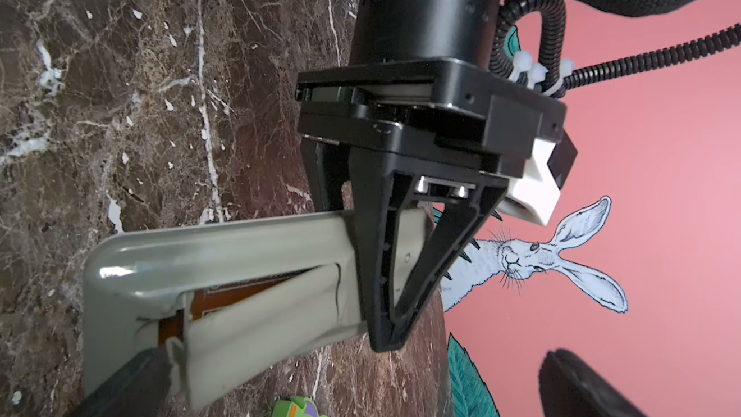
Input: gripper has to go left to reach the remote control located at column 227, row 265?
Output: yes
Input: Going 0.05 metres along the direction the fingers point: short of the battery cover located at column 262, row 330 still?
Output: no
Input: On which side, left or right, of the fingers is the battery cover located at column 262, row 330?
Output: left
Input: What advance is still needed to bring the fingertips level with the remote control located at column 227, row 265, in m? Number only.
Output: 0.028
